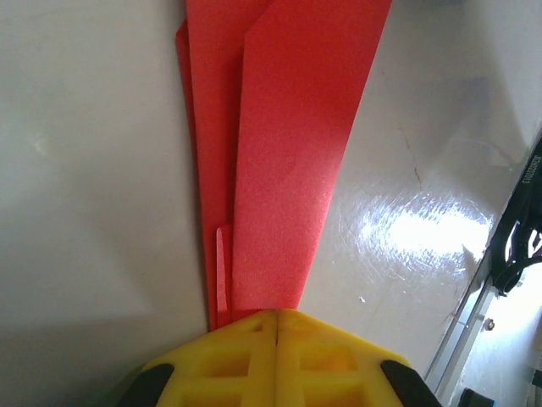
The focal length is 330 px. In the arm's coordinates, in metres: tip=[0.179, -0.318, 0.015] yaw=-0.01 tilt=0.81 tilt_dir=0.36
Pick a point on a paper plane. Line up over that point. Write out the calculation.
Paper plane: pixel (279, 153)
Going straight down, the gripper lands at: (272, 324)
Gap right in the image ~ -0.004 m
Gap up in the image ~ 0.049 m
Image right, in the arm's axes = (cos(yaw), sin(yaw)) = (cos(-0.01), sin(-0.01)) = (1.000, -0.010)
Image up, in the arm's axes = (-sin(yaw), cos(yaw)) = (0.010, 1.000)
Move = gap right * image right + gap up * image up = -0.004 * (1.000, -0.010) + 0.049 * (0.010, 1.000) = (-0.004, 0.049) m
New position = tip + move = (0.179, -0.318) + (-0.004, 0.049) = (0.175, -0.269) m
Length of the move = sqrt((-0.004)**2 + 0.049**2) = 0.049 m
Lined up before moving (within 0.02 m)? 0.049 >= 0.02, so no
